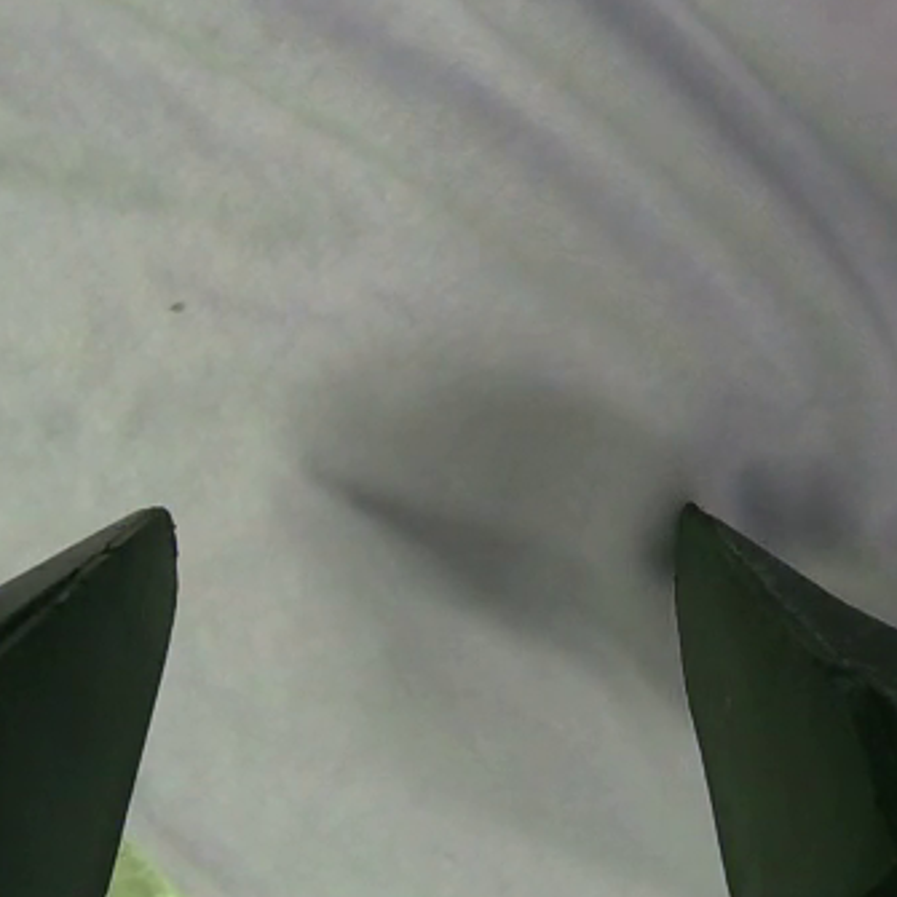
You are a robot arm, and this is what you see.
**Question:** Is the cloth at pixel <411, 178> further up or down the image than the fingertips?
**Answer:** The cloth at pixel <411, 178> is further up in the image.

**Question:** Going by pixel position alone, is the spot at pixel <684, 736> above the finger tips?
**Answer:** No.

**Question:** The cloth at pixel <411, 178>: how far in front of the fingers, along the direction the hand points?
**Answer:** 3.8 centimeters along the approach axis.

